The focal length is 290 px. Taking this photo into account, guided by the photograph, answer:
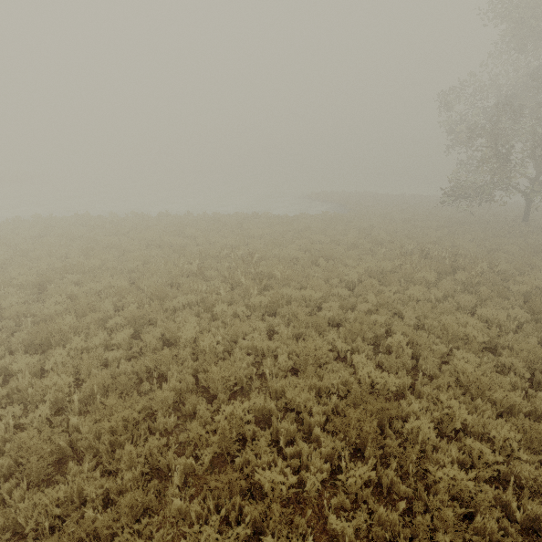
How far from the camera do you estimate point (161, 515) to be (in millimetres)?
3953

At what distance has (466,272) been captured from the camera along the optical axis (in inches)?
456

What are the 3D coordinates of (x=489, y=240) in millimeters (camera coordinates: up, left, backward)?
(1862, -13161, -17555)

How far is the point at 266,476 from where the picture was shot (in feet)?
12.9

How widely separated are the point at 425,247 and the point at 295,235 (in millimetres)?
7124

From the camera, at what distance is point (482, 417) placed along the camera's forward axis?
18.0 feet

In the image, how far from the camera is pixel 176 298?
29.3 ft

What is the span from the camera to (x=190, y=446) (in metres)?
4.95

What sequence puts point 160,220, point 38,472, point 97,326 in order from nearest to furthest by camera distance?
point 38,472 → point 97,326 → point 160,220

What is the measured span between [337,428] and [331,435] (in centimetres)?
28

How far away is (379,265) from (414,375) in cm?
629

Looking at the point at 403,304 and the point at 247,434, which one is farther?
the point at 403,304

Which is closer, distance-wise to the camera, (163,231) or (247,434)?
(247,434)

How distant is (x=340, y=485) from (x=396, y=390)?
8.66 ft

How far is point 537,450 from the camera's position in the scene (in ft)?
16.1

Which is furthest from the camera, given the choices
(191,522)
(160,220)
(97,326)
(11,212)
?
(11,212)

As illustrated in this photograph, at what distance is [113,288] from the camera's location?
978 cm

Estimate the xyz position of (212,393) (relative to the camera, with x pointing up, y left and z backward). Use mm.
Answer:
(-2455, 1179, -5886)

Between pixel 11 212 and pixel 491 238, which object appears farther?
pixel 11 212

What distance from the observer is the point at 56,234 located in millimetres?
15531

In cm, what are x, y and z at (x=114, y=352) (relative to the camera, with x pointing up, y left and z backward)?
(-183, 353, -661)

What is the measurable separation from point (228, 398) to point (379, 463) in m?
2.93
